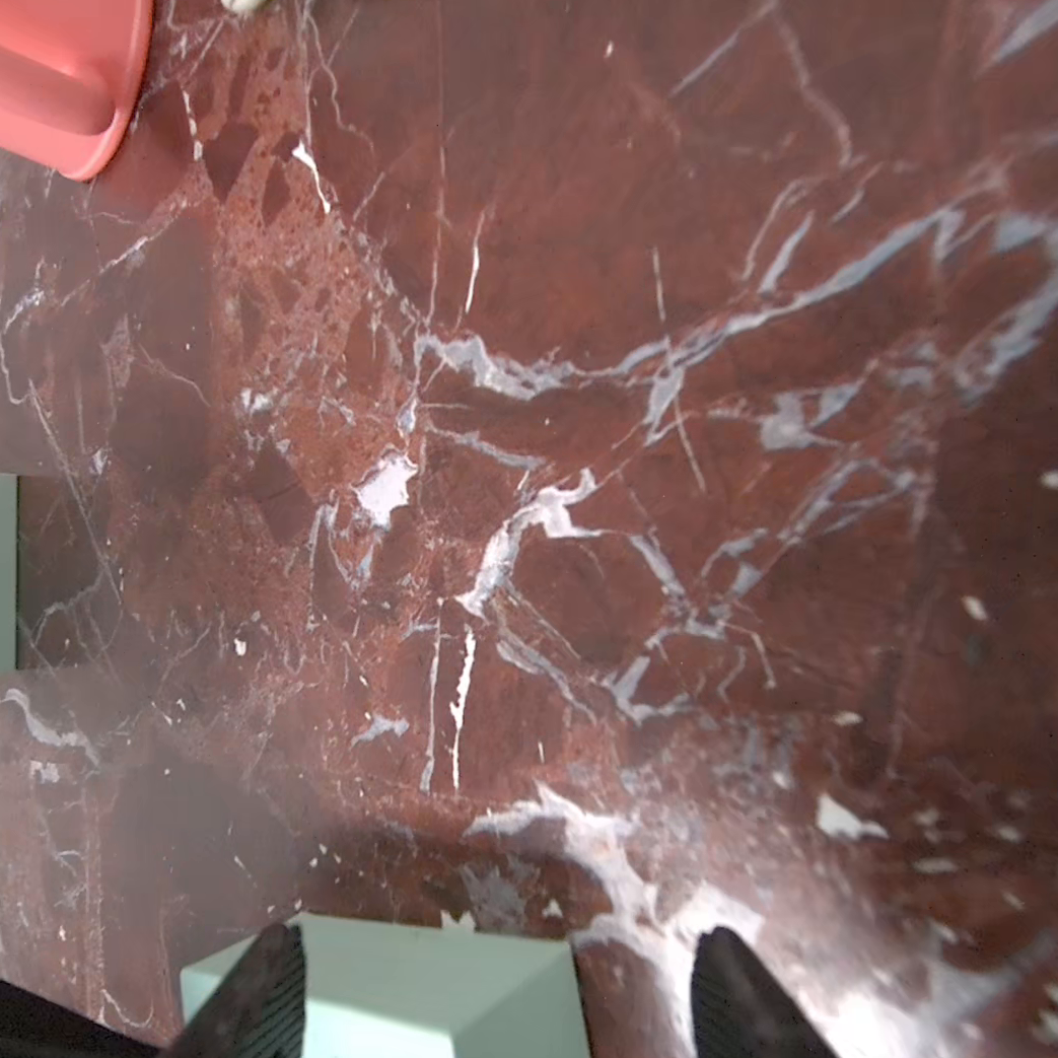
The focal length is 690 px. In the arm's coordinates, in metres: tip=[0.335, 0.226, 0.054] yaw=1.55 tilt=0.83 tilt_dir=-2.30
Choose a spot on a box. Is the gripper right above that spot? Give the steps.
Box: at (436, 1027)
Spot straight below the gripper: (646, 860)
Offset right in the image ≈ -0.020 m
Offset up in the image ≈ -0.020 m
Image right, in the arm's axes = (cos(yaw), sin(yaw)) = (cos(1.55), sin(1.55)) = (0.021, 1.000)
Image up, in the arm's axes = (-sin(yaw), cos(yaw)) = (-1.000, 0.021)
Move = offset right * image right + offset up * image up = -0.020 * (0.021, 1.000) + (-0.020) * (-1.000, 0.021) = (0.020, -0.020) m
New position = tip + move = (0.335, 0.226) + (0.020, -0.020) = (0.355, 0.206) m
Distance to move = sqrt(0.020^2 + (-0.020)^2) = 0.028 m
Lined up (within 0.02 m)? 0.028 >= 0.02, so no
